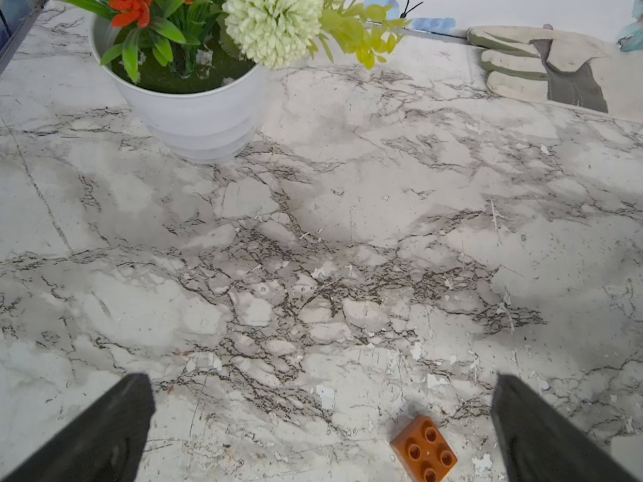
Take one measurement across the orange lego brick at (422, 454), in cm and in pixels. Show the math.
Real size ≈ 3.3 cm
Opposite edges: (404, 467), (445, 440)
Size in pixels = √((445 - 404)² + (467 - 440)²) = 49 px
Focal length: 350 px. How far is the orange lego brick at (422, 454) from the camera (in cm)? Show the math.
Distance = focal length · real size / size in pixels = 350 · 3.3 / 49 = 23.6 cm
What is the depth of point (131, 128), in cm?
34.4
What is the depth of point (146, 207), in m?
0.312
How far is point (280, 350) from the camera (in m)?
0.276
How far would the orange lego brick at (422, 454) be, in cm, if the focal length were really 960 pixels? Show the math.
Distance = focal length · real size / size in pixels = 960 · 3.3 / 49 = 64.7 cm
